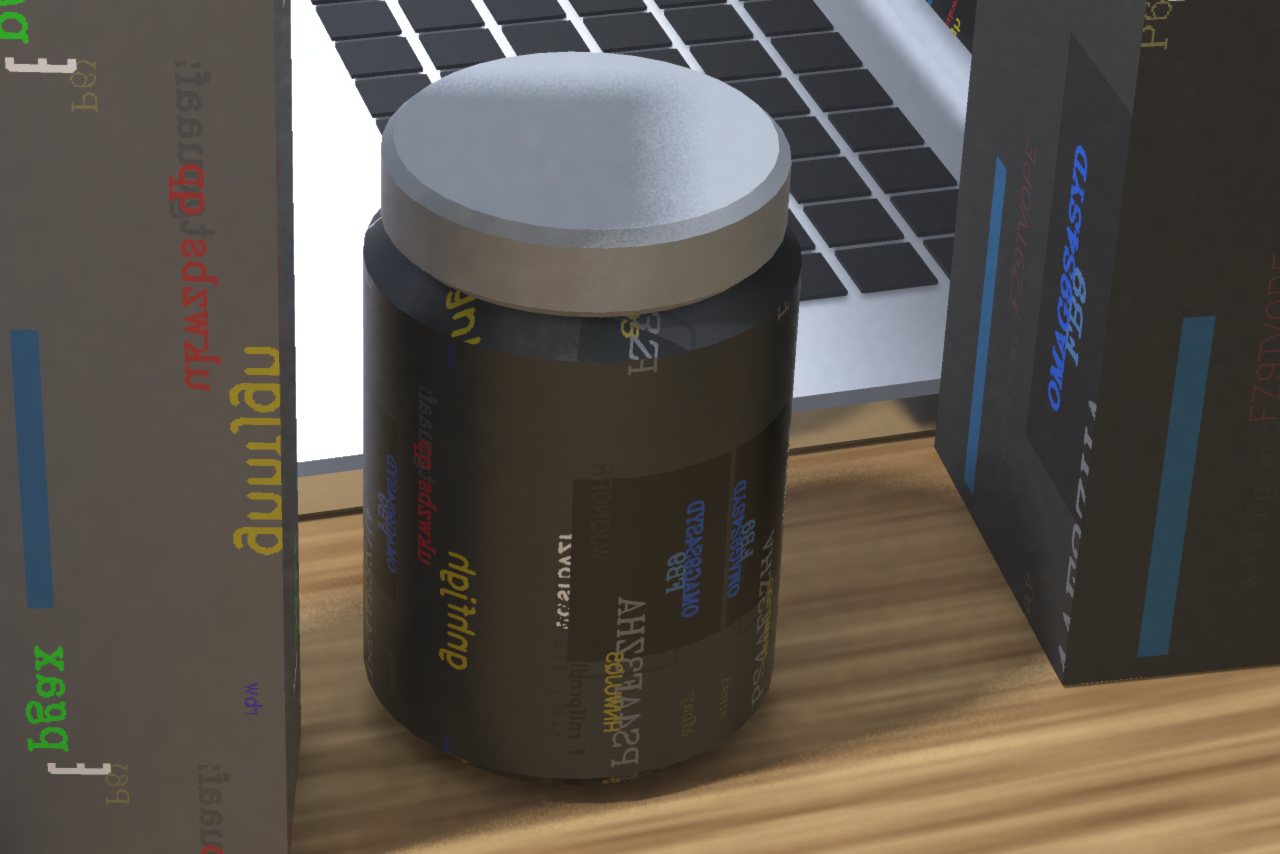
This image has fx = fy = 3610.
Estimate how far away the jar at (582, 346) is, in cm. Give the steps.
True size ≈ 11.9 cm
Opposite edges: (582, 52), (582, 785)
Size in pixels = 785 - 52 = 733 px
Distance = focal length * true size / size in pixels = 3610 * 11.9 / 733 = 58.6 cm
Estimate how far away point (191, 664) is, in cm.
54.7
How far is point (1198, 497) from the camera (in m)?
0.606
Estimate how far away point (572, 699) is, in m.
0.577
